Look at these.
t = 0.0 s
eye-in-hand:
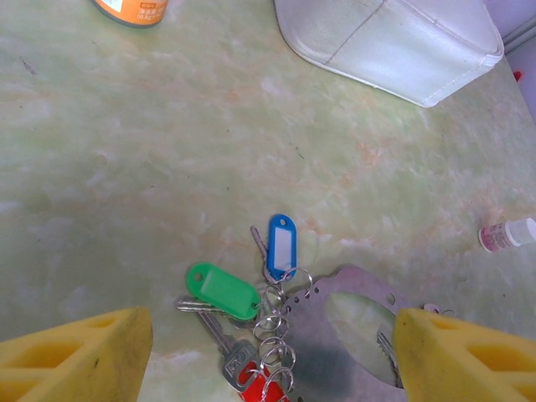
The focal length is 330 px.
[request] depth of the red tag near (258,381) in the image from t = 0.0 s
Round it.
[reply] 19 cm.
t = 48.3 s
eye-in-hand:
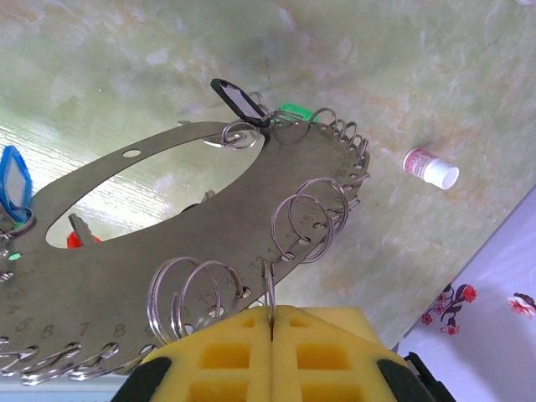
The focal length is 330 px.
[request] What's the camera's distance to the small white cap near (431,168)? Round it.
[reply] 34 cm.
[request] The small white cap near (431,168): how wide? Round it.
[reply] 3 cm.
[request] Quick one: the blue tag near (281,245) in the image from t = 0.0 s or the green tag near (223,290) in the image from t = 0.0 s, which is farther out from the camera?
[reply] The blue tag.
